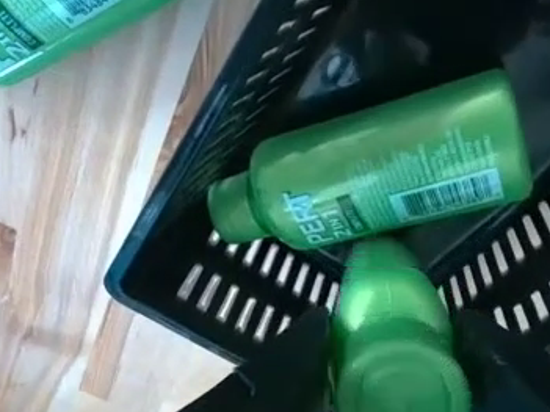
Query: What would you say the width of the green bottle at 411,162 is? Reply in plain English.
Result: Maybe 3.6 centimeters.
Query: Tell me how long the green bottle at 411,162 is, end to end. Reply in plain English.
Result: It comes to about 9.2 centimeters.
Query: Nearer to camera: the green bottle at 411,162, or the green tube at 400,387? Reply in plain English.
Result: Going with the green tube.
